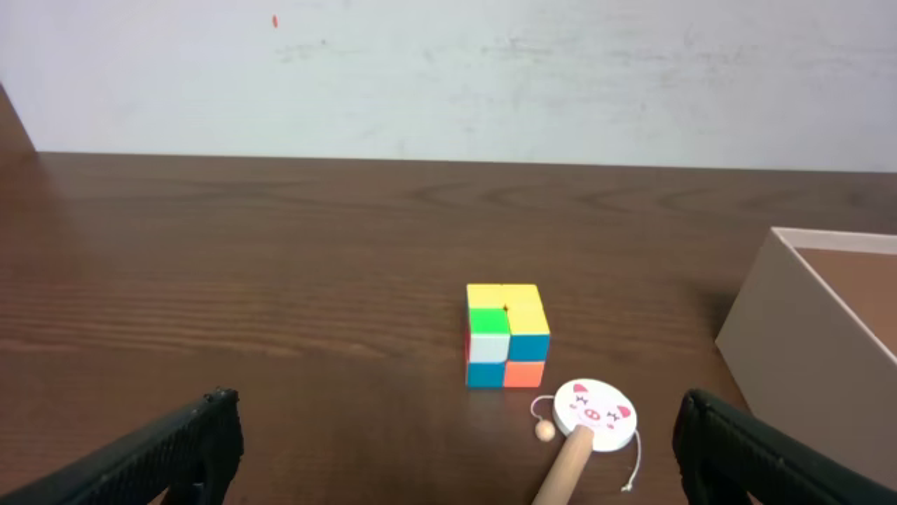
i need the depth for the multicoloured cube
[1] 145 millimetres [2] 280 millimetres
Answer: [2]
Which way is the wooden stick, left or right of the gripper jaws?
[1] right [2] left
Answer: [1]
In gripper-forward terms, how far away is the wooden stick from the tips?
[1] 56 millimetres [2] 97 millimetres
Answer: [2]
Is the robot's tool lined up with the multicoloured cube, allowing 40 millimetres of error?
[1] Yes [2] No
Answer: [2]
